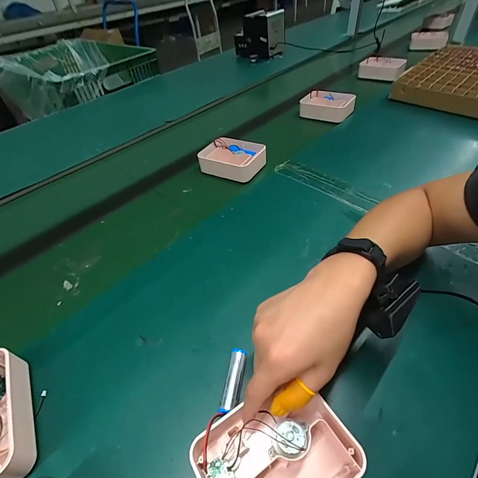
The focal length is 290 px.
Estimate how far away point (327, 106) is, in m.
0.79
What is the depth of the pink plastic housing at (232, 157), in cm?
64.0
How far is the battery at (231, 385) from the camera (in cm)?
31.5
